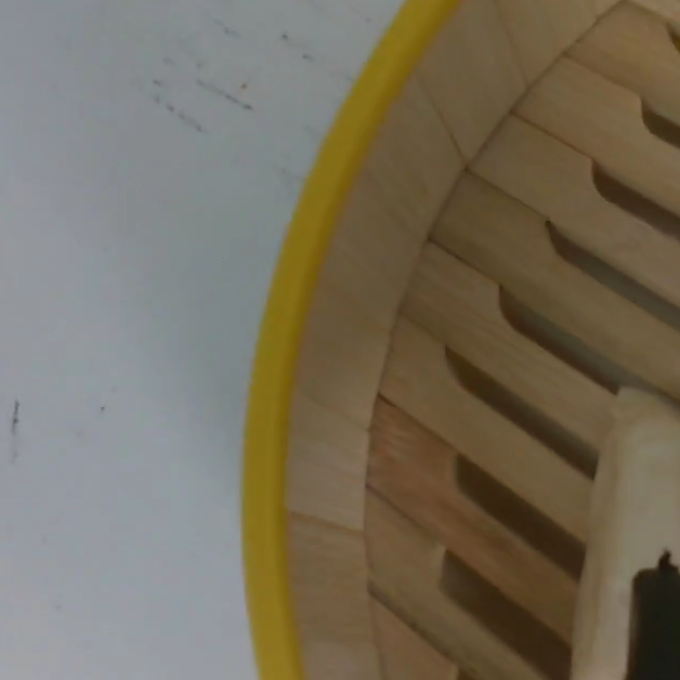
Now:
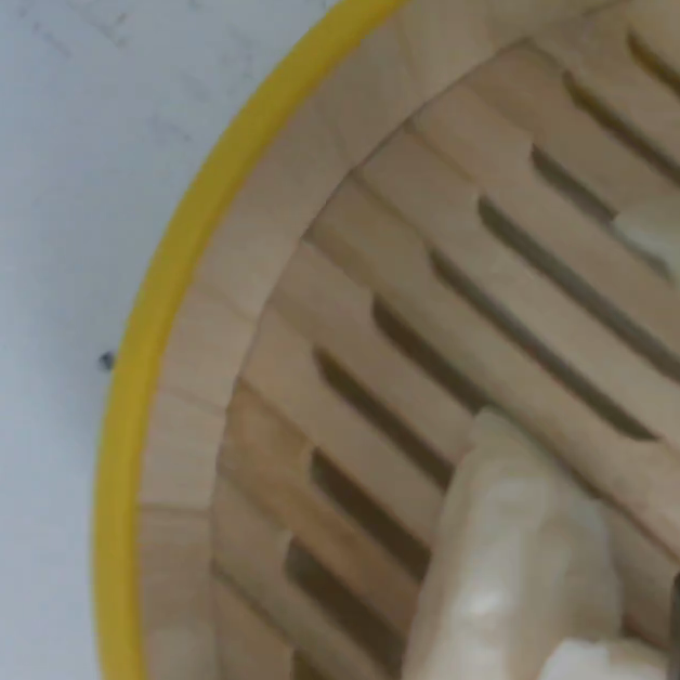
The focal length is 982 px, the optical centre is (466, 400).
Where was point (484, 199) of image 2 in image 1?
[599, 169]
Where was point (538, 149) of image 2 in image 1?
[649, 108]
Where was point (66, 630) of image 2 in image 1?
[239, 674]
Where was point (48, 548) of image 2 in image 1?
[214, 592]
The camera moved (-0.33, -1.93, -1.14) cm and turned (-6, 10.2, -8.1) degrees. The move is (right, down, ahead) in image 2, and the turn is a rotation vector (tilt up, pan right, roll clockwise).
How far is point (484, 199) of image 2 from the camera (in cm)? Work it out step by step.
Match in image 1: (599, 169)
Lens distortion: small
Without the rotation = (599, 169) rotated by (6, -10.2, 8.1) degrees = (464, 70)
Shift in y = 70 - 199 = -129 px
Pixels from centre = 70 - 400 = -330 px
Depth = (focal length · move down - pixels from centre · move ahead) / shift = (982 · (-1.93) - (-330) · (-1.14)) / (-129) = (-1895.26 - 376.2) / (-129) = -2271.46 / (-129) = 17.6 cm
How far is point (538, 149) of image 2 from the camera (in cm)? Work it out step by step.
Match in image 1: (649, 108)
Lens distortion: small
Without the rotation = (649, 108) rotated by (6, -10.2, 8.1) degrees = (523, 17)
Shift in y = 17 - 149 = -132 px
Pixels from centre = 17 - 400 = -383 px
Depth = (focal length · move down - pixels from centre · move ahead) / shift = (982 · (-1.93) - (-383) · (-1.14)) / (-132) = (-1895.26 - 436.62) / (-132) = -2331.88 / (-132) = 17.7 cm
